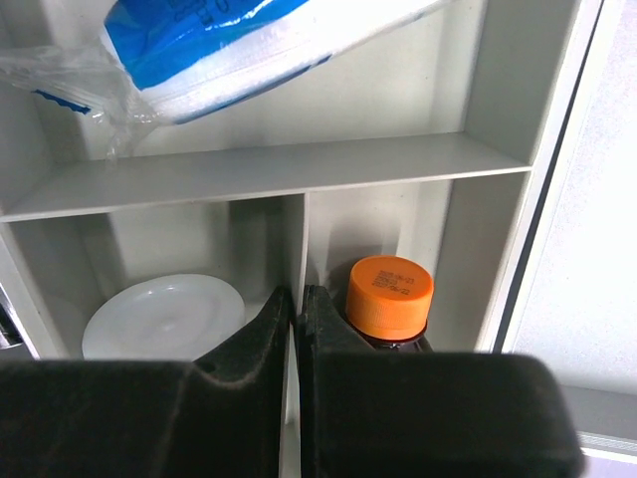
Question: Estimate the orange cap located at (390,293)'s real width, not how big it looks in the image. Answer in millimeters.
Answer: 29mm.

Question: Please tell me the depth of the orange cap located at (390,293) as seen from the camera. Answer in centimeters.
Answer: 13.7cm.

